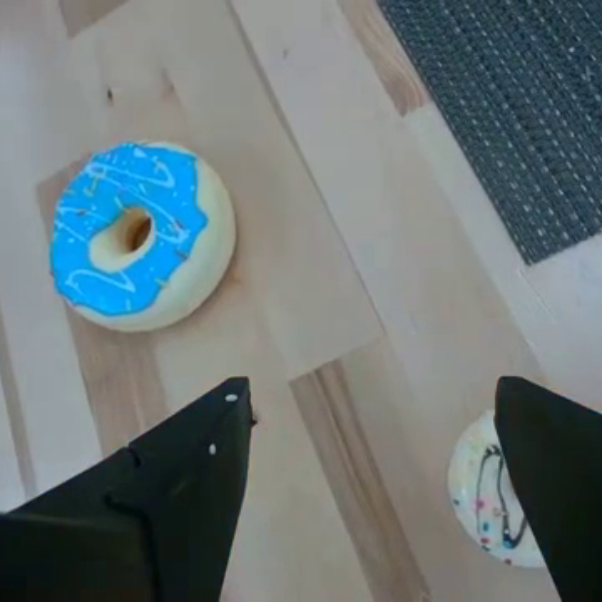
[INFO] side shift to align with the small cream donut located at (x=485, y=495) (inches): right: 1.7
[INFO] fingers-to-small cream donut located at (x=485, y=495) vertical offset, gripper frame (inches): down: 2.5
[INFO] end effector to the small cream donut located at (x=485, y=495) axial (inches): 1.9
